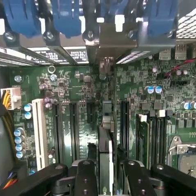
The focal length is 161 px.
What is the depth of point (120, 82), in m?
0.19
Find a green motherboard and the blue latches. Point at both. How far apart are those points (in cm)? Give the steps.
Green motherboard: at (70, 86), depth ≈ 19.3 cm
Blue latches: at (65, 16), depth ≈ 6.7 cm
Offset across the image ≈ 2.7 cm
Depth offset = 19.3 - 6.7 = 12.6 cm
Distance = sqrt(offset across the image^2 + depth offset^2) = sqrt(2.7^2 + 12.6^2) = 12.9 cm
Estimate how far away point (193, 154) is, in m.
0.21
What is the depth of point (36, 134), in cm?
18.6
